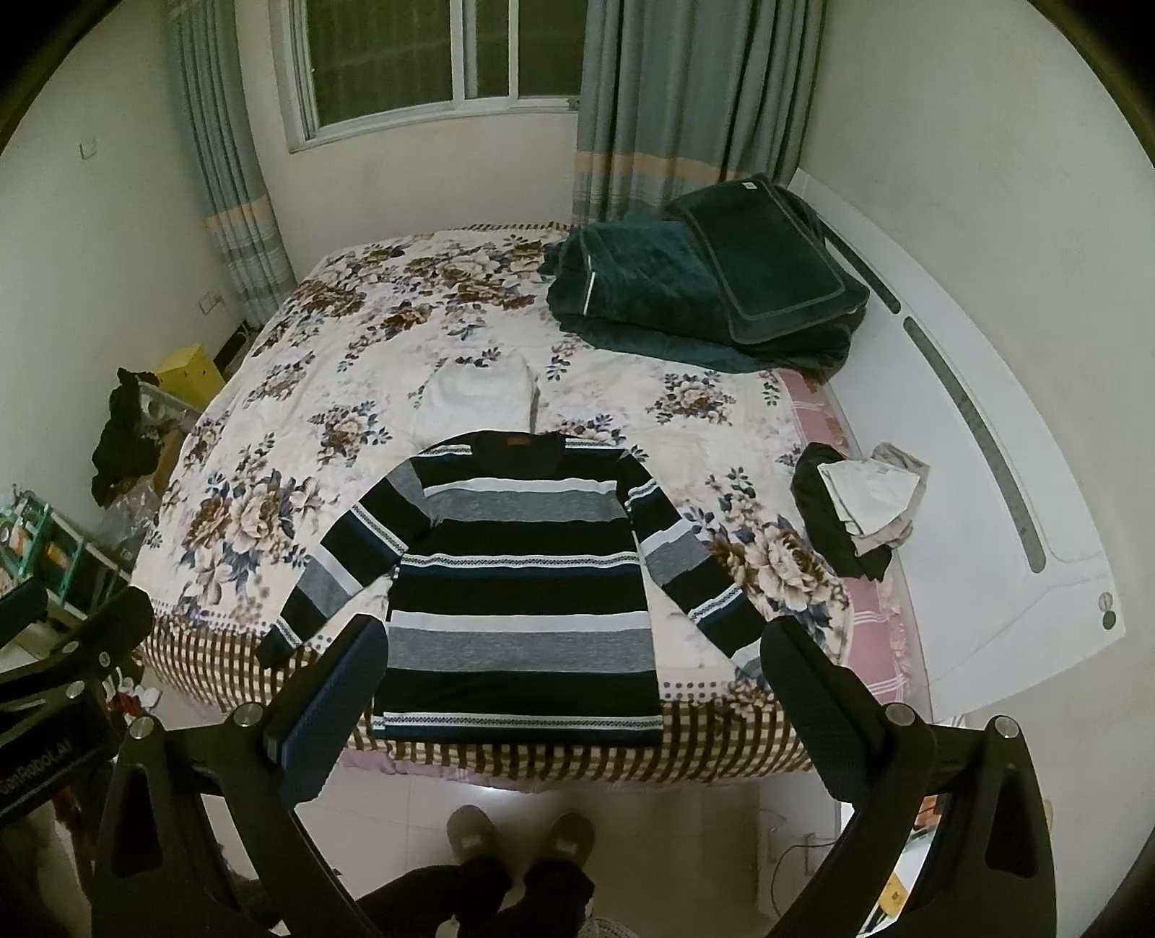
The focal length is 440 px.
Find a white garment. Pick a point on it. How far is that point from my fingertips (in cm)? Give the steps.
Where the fingertips would meet: pixel (575, 608), depth ≈ 12.9 cm
White garment: pixel (463, 398), depth ≈ 90.3 cm
Ahead = object depth - fingertip depth = 90.3 - 12.9 = 77.4 cm
Right of the fingertips ≈ -23.1 cm
Down from the fingertips ≈ -22.3 cm
Distance = √(ahead² + right² + down²) = √(77.4² + (-23.1)² + (-22.3)²) = 83.8 cm
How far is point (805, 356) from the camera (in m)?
0.995
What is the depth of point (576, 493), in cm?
81.6
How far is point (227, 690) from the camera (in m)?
0.532
